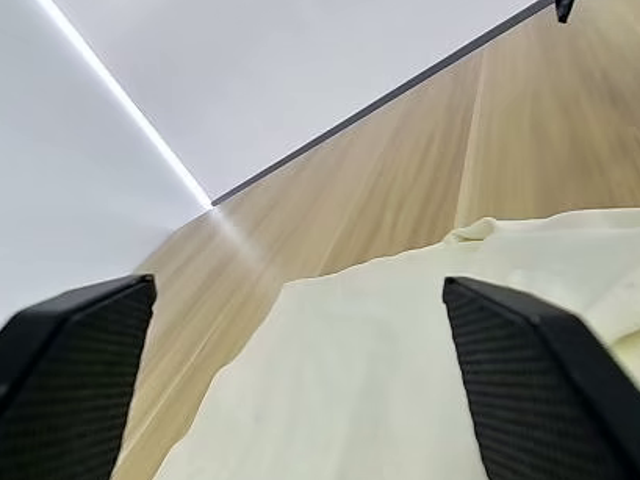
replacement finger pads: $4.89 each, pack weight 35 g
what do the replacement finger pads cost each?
The replacement finger pads cost $4.89 each.
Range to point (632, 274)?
around 21.8cm
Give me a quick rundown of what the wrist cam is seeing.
Two black ridged gripper fingers frame the bottom corners, with a pale cream cloth spread out between them. Behind it is a light wood-grain surface with a dark edge strip, next to a plain whitish area. A bright white line of light cuts across the upper left.
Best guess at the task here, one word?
Folding
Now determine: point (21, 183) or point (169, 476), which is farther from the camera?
point (21, 183)
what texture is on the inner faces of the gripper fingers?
Fine parallel ridges
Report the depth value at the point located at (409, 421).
around 22.1cm
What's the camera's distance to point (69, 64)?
around 81.2cm
